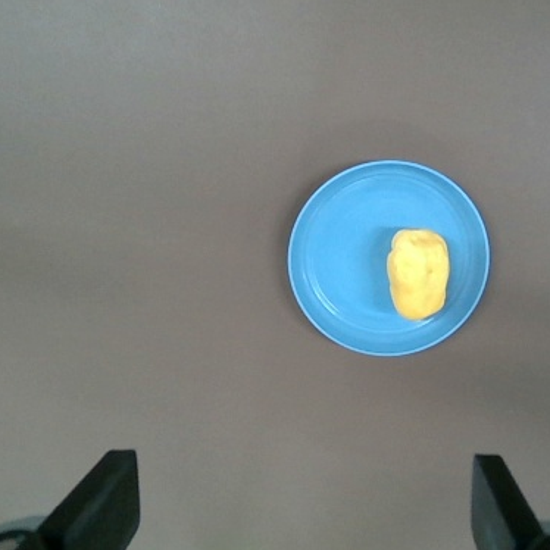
Ignoring left-right and up-down, how far ahead of the fingers along the gripper's axis is the blue plate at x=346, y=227 in mm? A rough figure will do. Reply in plain English.
Answer: 414 millimeters.
Does the direction the gripper faces take it within 20 millimeters of the blue plate? Reply YES or NO.
Answer: NO.
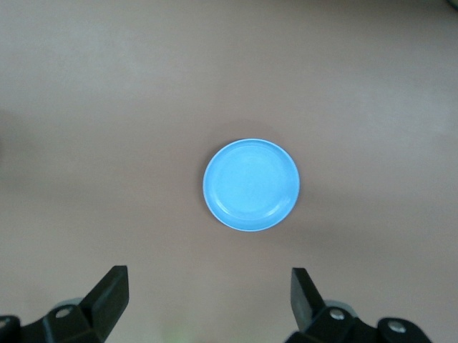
Ignoring left-right and up-down, how far ahead of the fingers along the gripper's axis is the blue plate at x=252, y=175 in mm? A rough figure will do. Reply in plain English.
Answer: 422 millimeters.
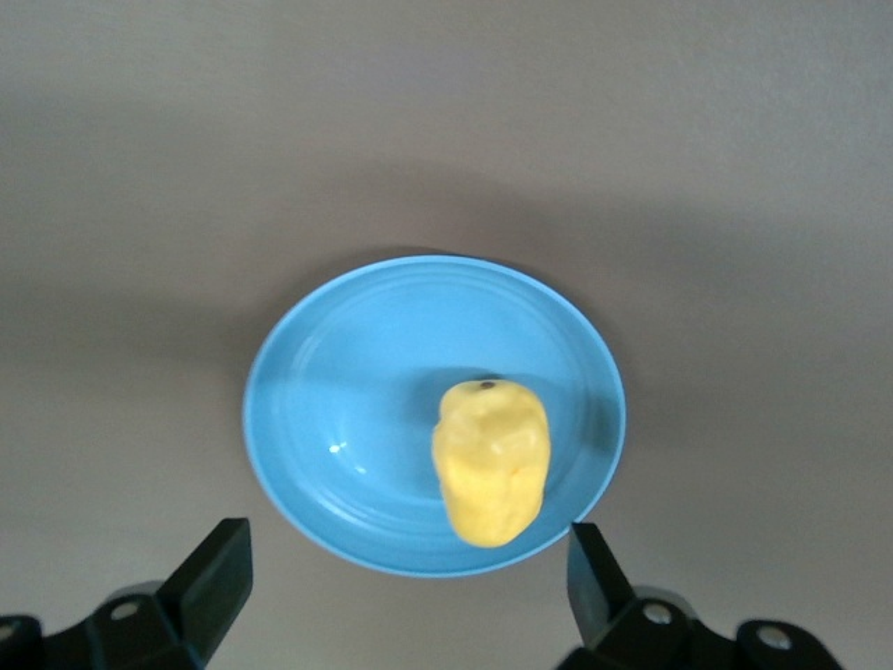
Ignoring left-right and up-down, how far ahead of the fingers along the gripper's axis is the blue plate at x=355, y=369 in mm? A rough figure will do. Reply in plain English.
Answer: 125 millimeters.
